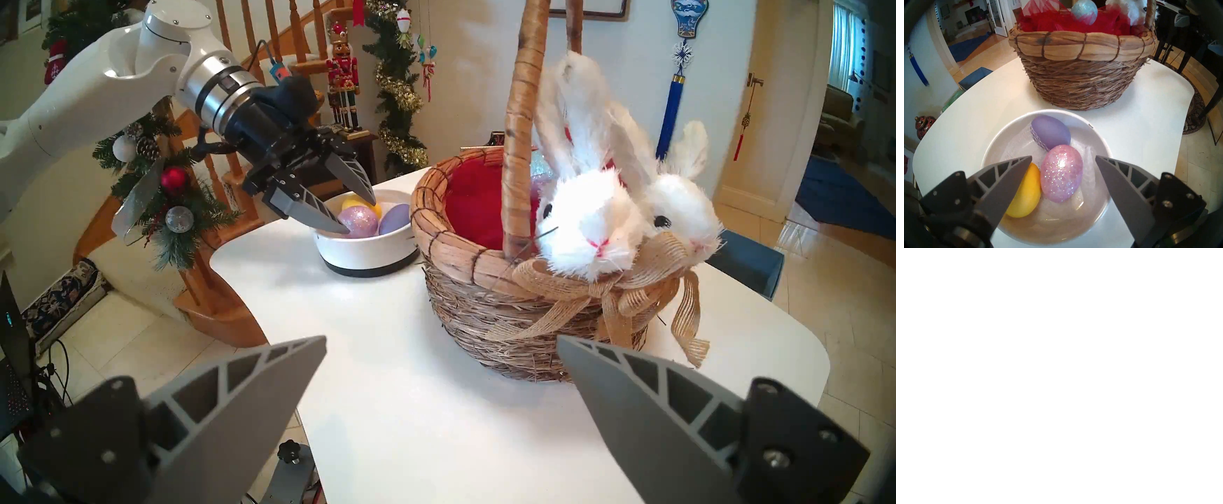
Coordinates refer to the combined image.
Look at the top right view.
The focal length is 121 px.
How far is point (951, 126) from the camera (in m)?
0.213
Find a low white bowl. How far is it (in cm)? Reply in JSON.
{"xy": [1055, 223], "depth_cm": 11.1}
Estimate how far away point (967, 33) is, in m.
3.330
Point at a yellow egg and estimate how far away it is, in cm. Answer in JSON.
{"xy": [1024, 192], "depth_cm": 10.3}
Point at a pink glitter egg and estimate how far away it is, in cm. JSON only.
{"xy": [1062, 173], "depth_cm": 10.8}
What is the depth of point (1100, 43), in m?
0.113
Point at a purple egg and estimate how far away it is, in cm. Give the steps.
Position in the image: (1050, 132)
Opposite edges: (1032, 136), (1066, 126)
Size in pixels = √((1066 - 1032)² + (136 - 126)²) = 35 px
Physical size ≈ 4.3 cm
Distance from the camera = focal length · physical size / size in pixels = 121 · 4.3 / 35 = 14.9 cm
